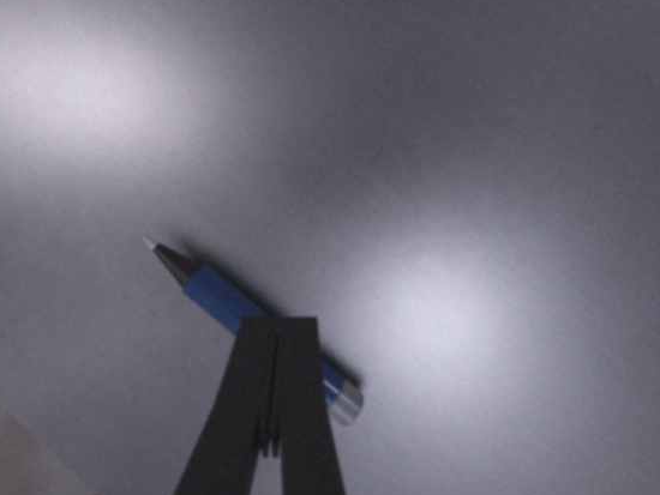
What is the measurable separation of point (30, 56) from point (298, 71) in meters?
0.148

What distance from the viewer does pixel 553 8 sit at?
11.4 cm

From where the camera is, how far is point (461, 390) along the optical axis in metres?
0.171

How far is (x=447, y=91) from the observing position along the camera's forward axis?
129 mm

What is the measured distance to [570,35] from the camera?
0.381 ft

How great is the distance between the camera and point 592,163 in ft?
0.421

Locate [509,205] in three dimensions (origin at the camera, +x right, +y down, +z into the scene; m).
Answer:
(0.070, -0.018, 0.139)

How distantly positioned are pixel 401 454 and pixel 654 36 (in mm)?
206

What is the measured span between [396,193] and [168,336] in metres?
0.157

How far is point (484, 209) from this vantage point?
141 mm

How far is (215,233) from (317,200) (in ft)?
0.189

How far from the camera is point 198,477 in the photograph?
0.235 ft

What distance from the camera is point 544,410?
0.166 meters

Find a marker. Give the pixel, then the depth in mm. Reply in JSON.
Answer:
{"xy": [229, 317], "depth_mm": 164}

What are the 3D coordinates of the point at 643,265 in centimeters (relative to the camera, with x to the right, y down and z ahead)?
(11.6, 0.6, 13.7)
